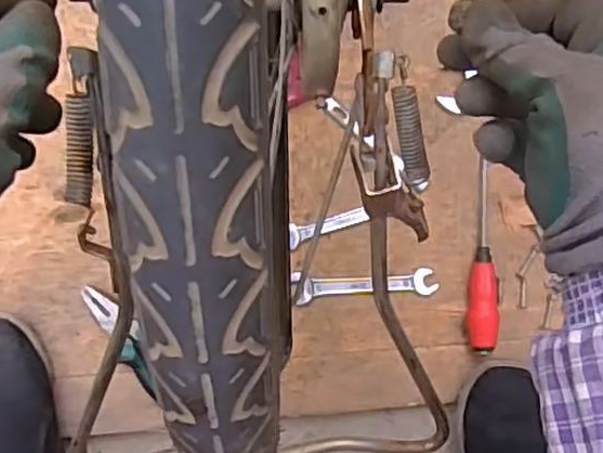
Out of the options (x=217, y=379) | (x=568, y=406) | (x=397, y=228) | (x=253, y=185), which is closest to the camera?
(x=253, y=185)

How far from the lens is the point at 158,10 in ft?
0.48

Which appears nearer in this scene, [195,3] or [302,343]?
[195,3]

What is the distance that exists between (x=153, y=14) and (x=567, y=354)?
223mm

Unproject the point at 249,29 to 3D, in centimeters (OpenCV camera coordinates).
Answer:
(-1.1, -4.3, 15.4)

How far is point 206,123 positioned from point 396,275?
1.994 feet

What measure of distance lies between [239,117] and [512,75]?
19.2 cm

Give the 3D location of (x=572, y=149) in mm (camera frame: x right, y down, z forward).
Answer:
(114, -32, 293)

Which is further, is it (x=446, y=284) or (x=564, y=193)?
(x=446, y=284)

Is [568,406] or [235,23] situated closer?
[235,23]

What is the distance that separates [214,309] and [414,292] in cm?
59.2

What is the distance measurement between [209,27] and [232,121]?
0.82 inches

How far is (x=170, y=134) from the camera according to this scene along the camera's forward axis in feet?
0.51

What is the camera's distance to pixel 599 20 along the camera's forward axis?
12.55 inches

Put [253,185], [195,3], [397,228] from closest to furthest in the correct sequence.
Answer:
[195,3], [253,185], [397,228]

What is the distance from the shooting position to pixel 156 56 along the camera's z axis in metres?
0.15

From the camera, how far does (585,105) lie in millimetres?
286

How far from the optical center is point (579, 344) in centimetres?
28.5

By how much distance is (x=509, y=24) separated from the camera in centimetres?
32.0

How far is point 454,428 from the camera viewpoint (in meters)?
0.76

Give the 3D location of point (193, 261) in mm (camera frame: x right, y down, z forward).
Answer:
(-26, 8, 171)

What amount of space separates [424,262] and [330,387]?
0.17 metres

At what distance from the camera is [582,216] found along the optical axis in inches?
11.75
